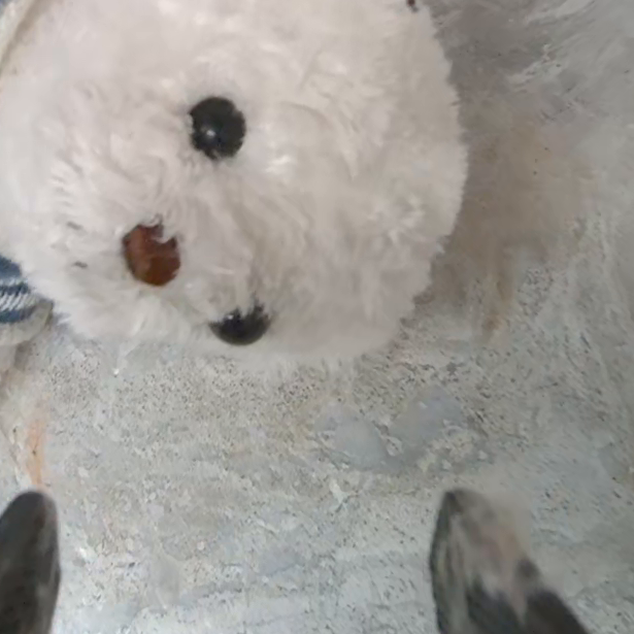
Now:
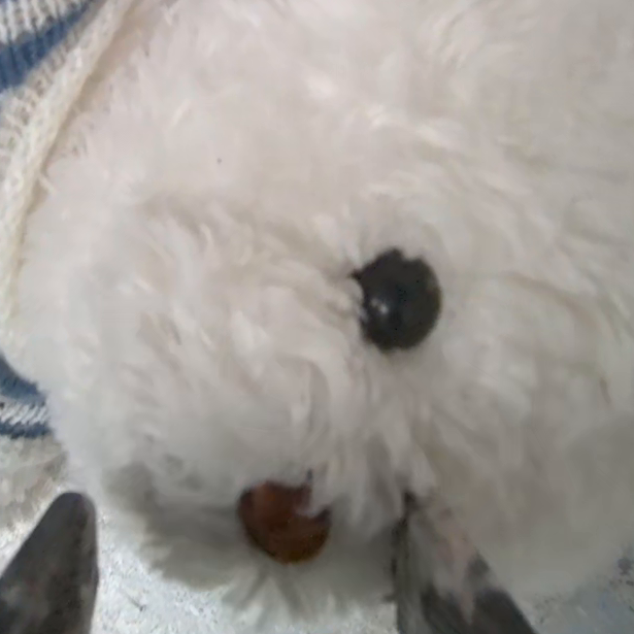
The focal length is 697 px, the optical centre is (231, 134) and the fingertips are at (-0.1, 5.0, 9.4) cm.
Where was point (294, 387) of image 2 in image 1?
[148, 170]
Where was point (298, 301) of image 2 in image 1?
[149, 124]
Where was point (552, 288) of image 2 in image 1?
[305, 106]
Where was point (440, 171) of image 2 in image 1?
[237, 45]
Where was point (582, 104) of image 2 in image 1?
out of view
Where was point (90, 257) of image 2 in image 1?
[26, 125]
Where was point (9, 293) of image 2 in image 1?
out of view
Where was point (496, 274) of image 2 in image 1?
[271, 102]
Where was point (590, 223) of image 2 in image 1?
[325, 65]
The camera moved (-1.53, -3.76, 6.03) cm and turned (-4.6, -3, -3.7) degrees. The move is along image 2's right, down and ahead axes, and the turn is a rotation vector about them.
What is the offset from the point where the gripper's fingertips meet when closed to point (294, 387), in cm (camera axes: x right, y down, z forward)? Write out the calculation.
In image 1: (148, 170)
Lens distortion: small
Without the rotation = (148, 170) rotated by (4.6, 3, 3.7) degrees = (185, 110)
Shift in y = 110 - 387 = -277 px
Pixels from centre = 110 - 134 = -24 px
Depth = (focal length * move down - pixels from centre * move ahead) / shift = (697 * (-3.76) - (-24) * 6.03) / (-277) = (-2620.72 - (-144.72)) / (-277) = -2476 / (-277) = 8.9 cm
Right of the camera ~ 0.8 cm
Down from the camera ~ 3.0 cm
From the fingertips = (right, down, depth) - fingertips = (0.8, 3.0, 8.9) - (-0.1, 5.0, 9.4) = (0.9, -2.0, -0.5) cm
Is that point where the fingertips would close? no
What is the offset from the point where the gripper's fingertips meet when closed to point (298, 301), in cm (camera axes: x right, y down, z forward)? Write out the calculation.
In image 1: (149, 124)
Lens distortion: small
Without the rotation = (149, 124) rotated by (4.6, 3, 3.7) degrees = (188, 64)
Shift in y = 64 - 301 = -237 px
Pixels from centre = 64 - 134 = -70 px
Depth = (focal length * move down - pixels from centre * move ahead) / shift = (697 * (-3.76) - (-70) * 6.03) / (-237) = (-2620.72 - (-422.1)) / (-237) = -2198.62 / (-237) = 9.3 cm
Right of the camera = (x - centre x) * depth / focal length = (298 - 231) * 9.3 / 697 = 0.9 cm
Down from the camera = (y - centre y) * depth / focal length = (301 - 134) * 9.3 / 697 = 2.2 cm
From the fingertips = (right, down, depth) - fingertips = (0.9, 2.2, 9.3) - (-0.1, 5.0, 9.4) = (1.0, -2.8, -0.1) cm
Is that point where the fingertips would close? no
